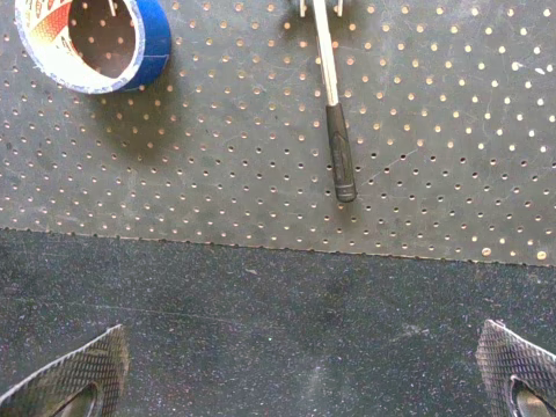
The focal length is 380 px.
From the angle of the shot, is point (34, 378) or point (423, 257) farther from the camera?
point (423, 257)

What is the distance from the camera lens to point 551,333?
0.269 m

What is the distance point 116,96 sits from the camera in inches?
14.02

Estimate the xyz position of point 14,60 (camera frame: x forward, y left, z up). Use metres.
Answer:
(0.359, 0.237, 0.134)

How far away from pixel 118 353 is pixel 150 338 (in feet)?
0.682

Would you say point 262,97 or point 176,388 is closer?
point 176,388

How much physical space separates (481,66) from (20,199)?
46.9 cm

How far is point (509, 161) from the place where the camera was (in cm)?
30.5

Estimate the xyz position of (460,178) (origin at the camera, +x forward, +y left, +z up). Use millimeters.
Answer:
(320, -159, 26)

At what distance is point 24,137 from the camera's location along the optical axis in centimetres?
39.2

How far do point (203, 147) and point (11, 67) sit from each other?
18.8 centimetres

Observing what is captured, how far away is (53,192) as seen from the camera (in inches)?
16.37

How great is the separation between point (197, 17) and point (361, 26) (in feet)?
0.430

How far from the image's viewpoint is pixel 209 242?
1.297 feet

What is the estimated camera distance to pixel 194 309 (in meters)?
0.308

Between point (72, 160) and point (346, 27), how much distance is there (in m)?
0.293

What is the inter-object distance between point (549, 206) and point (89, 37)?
42.1 centimetres

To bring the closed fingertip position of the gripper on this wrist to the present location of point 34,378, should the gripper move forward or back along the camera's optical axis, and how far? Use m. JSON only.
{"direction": "back", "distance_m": 0.028}

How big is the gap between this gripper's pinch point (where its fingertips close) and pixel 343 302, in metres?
0.219

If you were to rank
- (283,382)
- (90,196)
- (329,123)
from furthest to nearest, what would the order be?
1. (90,196)
2. (329,123)
3. (283,382)

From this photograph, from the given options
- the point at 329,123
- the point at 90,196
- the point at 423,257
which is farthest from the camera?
the point at 90,196

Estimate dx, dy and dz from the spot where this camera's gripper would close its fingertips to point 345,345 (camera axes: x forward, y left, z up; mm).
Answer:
(171, -42, -68)

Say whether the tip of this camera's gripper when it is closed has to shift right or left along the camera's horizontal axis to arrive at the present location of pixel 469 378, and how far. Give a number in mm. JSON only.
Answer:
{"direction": "right", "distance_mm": 120}

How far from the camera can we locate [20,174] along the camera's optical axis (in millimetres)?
413

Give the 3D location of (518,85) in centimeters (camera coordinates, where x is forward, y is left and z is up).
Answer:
(28.0, -18.6, 9.5)

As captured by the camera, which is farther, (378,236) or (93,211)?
(93,211)

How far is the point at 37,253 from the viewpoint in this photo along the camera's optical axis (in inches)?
15.12
